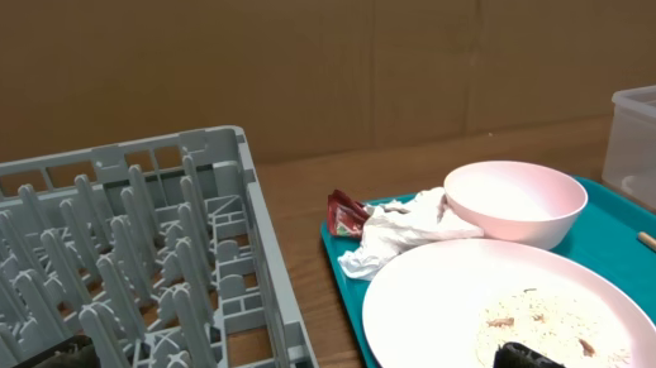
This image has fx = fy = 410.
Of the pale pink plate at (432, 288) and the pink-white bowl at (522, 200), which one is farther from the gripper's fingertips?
The pink-white bowl
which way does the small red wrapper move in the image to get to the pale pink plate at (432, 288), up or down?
Down
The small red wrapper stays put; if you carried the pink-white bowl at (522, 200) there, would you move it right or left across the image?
Left
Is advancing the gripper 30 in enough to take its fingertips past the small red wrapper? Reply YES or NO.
YES
